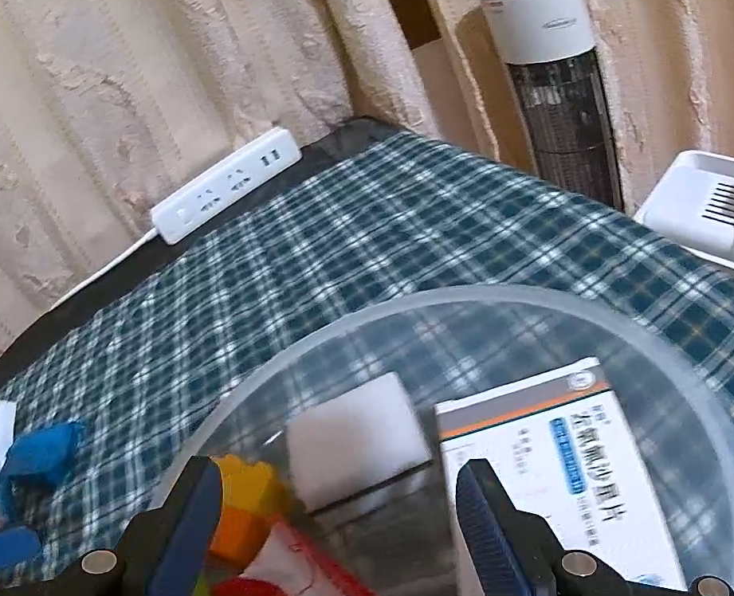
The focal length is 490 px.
Question: How long would a straight line from the white medicine box at pixel column 563, row 476 to the point at column 219, row 444 be?
Answer: Looks like 15.0 centimetres.

Question: How distant is the point at column 571, row 187 from the point at column 207, row 186?
Answer: They're about 44.7 centimetres apart.

Question: From the camera's viewpoint, is the white medicine box at pixel column 563, row 476 closer in than the point at column 207, row 186? Reply YES or NO.
Answer: YES

Question: Has the point at column 571, row 187 got more than 110 centimetres of space between it and the camera? Reply YES or NO.
Answer: NO

Question: Please tell me whether the point at column 219, row 444 or the point at column 671, row 493 is farther from the camera.
Answer: The point at column 219, row 444 is the more distant one.

